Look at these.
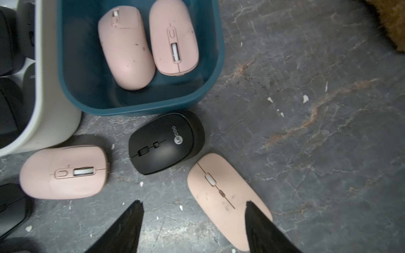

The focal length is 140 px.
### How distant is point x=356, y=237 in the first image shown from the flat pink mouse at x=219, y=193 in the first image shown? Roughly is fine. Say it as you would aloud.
eighteen centimetres

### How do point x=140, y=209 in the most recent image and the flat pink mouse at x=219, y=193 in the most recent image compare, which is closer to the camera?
point x=140, y=209 in the most recent image

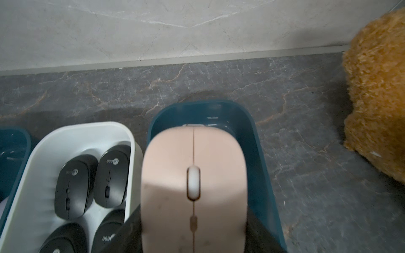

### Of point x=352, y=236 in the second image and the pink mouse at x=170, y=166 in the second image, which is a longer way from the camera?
point x=352, y=236 in the second image

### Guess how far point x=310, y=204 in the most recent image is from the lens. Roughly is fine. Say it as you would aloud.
twenty-three centimetres

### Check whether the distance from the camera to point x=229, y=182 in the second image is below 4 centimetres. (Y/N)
N

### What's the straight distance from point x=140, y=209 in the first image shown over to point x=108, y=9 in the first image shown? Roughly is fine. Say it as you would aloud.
twenty-seven centimetres

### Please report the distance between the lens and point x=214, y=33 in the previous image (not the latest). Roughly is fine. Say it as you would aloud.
fifteen centimetres

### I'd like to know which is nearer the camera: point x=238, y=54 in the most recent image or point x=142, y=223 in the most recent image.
point x=142, y=223 in the most recent image

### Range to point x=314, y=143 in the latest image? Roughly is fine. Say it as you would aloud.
twenty-six centimetres

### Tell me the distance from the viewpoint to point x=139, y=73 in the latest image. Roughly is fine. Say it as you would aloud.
thirty-five centimetres

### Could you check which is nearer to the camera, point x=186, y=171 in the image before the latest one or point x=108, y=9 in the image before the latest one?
point x=186, y=171 in the image before the latest one

